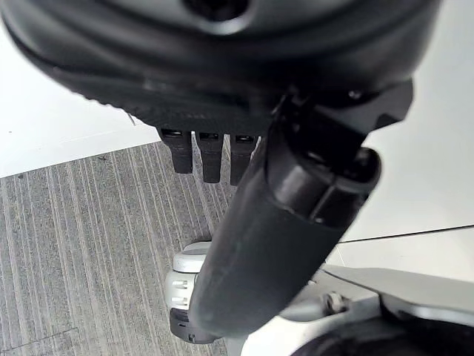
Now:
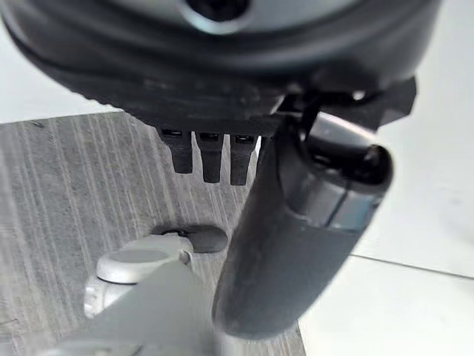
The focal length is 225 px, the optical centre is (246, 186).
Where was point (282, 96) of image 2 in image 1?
on the gripper
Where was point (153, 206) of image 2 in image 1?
[192, 218]
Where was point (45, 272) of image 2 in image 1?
[103, 282]
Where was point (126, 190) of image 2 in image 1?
[168, 205]
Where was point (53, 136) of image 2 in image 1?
[112, 165]
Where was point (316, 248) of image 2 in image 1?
on the gripper
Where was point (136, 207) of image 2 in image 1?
[177, 220]
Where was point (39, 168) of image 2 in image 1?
[101, 192]
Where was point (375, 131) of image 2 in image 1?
on the gripper
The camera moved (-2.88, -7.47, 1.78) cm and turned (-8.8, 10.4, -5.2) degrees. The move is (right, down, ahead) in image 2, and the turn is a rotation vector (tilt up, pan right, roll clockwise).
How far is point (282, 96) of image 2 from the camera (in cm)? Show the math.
Match in image 1: it moves with the camera, so can't triangulate
Estimated depth ≈ 5.5 cm
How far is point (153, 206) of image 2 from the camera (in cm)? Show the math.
Match in image 1: (192, 218)
Lens distortion: small
Without the rotation = (192, 218) rotated by (8.8, -10.4, 5.2) degrees = (146, 177)
Parallax in y = 177 - 206 = -29 px
Pixels from centre = 177 - 186 = -9 px
Depth = (focal length × move down - pixels from centre × move ahead) / parallax = (225 × (-7.47) - (-9) × 1.78) / (-29) = (-1680.75 - (-16.02)) / (-29) = -1664.73 / (-29) = 57.4 cm
